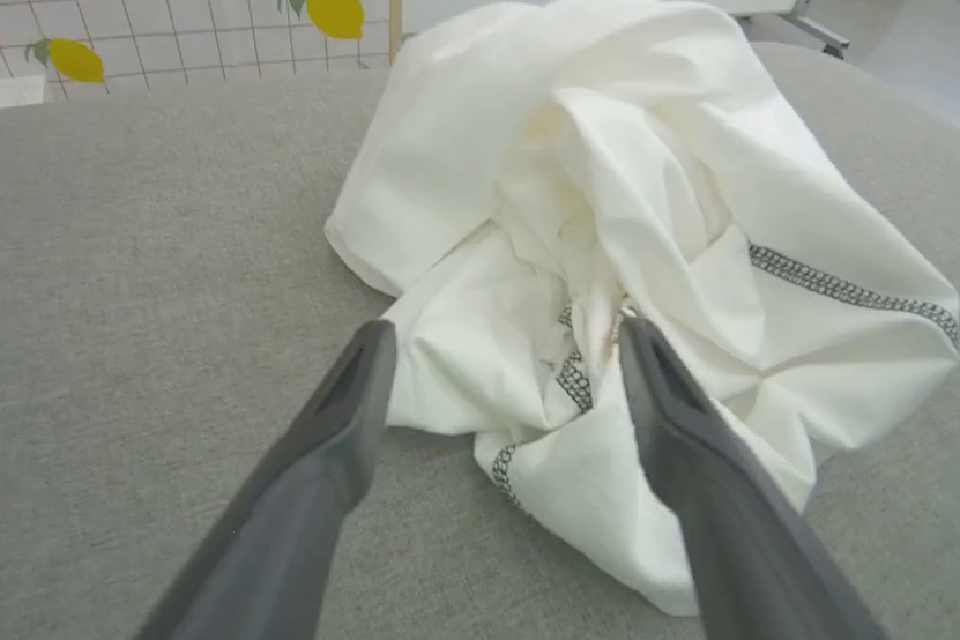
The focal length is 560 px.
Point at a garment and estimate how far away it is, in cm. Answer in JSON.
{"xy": [626, 237], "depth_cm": 15.8}
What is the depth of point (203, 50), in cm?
75.1
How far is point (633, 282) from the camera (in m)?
0.163
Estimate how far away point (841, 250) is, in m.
0.175
